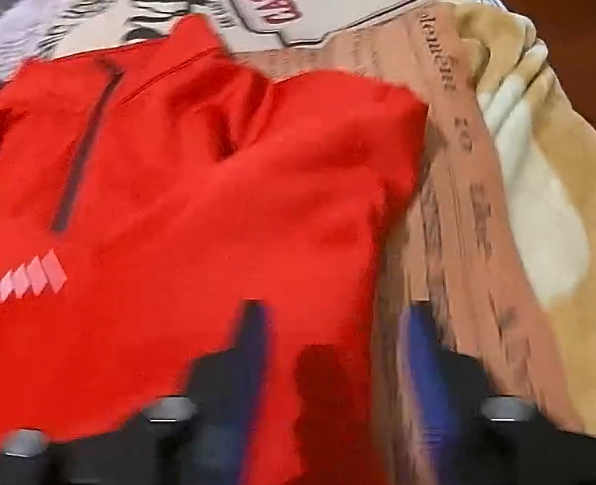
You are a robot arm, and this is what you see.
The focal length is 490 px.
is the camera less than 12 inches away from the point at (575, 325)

Yes

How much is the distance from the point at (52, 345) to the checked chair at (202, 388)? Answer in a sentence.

I can't find the checked chair in this picture.

